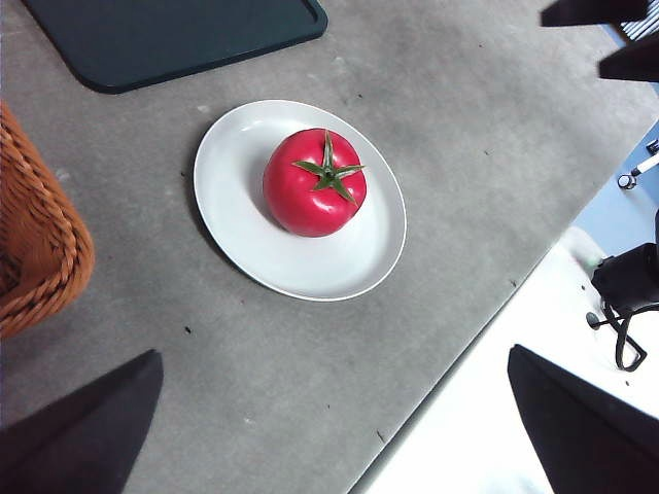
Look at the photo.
Query: find the forward offset of the tomato from the fingertips along the approach axis
[meters]
Result: about 0.231 metres
Query: which way to nudge the arm for the tomato, left or right
Result: left
